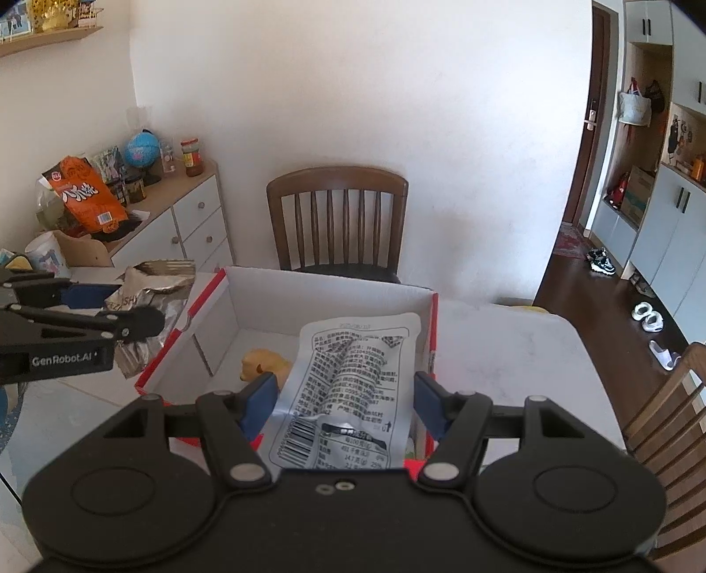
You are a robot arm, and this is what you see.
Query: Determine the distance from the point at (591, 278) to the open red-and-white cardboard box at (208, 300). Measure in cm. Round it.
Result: 245 cm
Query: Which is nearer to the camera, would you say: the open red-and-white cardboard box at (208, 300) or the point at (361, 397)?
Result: the point at (361, 397)
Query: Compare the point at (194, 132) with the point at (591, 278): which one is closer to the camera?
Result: the point at (194, 132)
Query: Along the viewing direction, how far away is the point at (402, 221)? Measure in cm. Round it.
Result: 105 cm
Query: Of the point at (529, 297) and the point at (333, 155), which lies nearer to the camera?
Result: the point at (333, 155)
